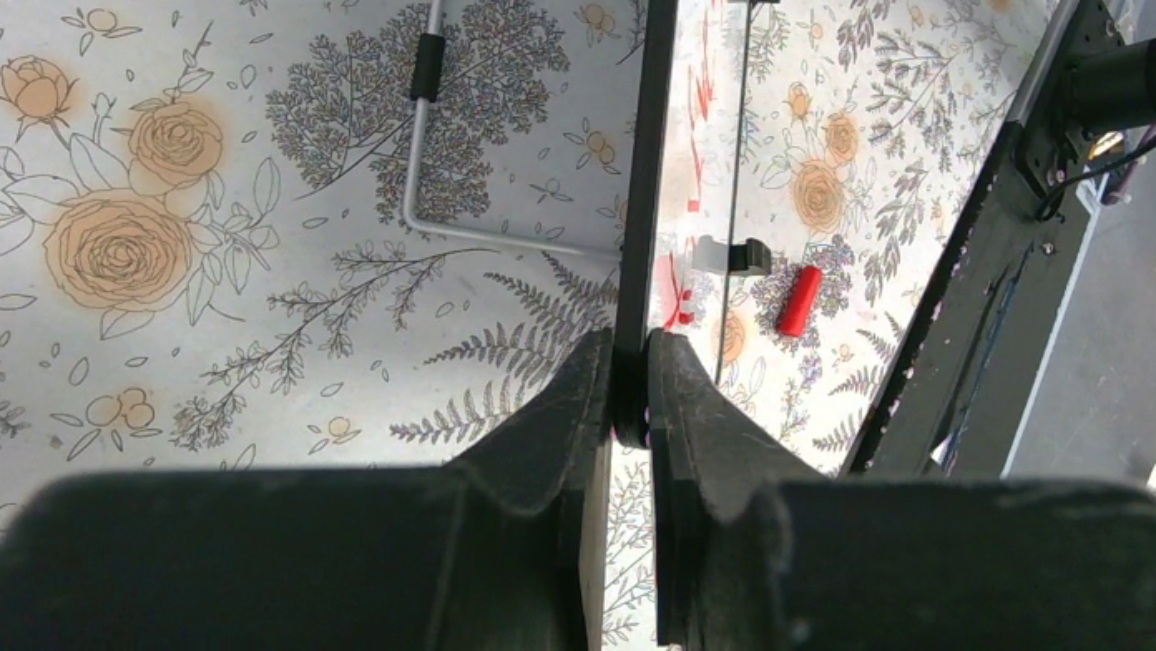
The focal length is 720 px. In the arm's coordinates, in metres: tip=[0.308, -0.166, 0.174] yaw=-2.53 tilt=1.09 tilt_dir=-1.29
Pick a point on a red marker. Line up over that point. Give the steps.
Red marker: at (794, 314)
Going straight down, the gripper lands at: (429, 347)
Gap right in the picture ≈ 0.194 m
Gap up in the picture ≈ 0.018 m
Picture right, in the arm's axes = (cos(yaw), sin(yaw)) = (cos(-2.53), sin(-2.53)) = (-0.819, -0.574)
Picture up, in the arm's axes = (-sin(yaw), cos(yaw)) = (0.574, -0.819)
Move = gap right * picture right + gap up * picture up = 0.194 * (-0.819, -0.574) + 0.018 * (0.574, -0.819) = (-0.149, -0.126) m
New position = tip + move = (0.308, -0.166) + (-0.149, -0.126) = (0.159, -0.292) m
Length of the move = sqrt((-0.149)^2 + (-0.126)^2) = 0.195 m
Lined up before the move (within 0.02 m)? 0.195 >= 0.02, so no
